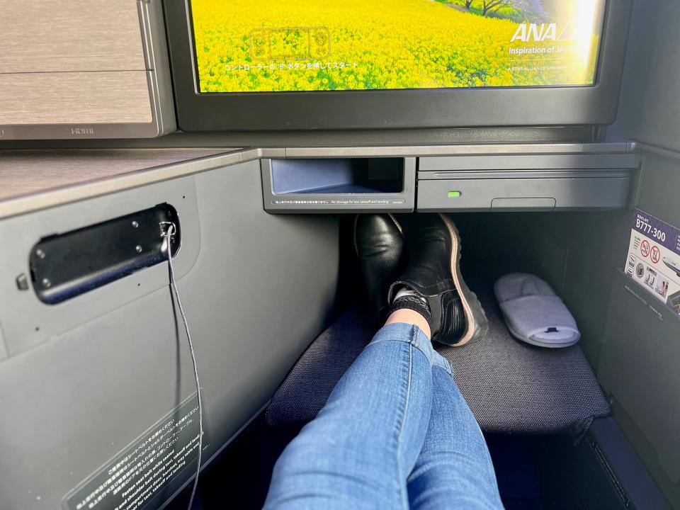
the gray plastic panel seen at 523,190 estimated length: 0.25 m
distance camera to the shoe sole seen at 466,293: 0.87 m
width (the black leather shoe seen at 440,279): 0.11 m
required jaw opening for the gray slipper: 0.08 m
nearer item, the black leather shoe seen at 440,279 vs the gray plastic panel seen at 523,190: The gray plastic panel
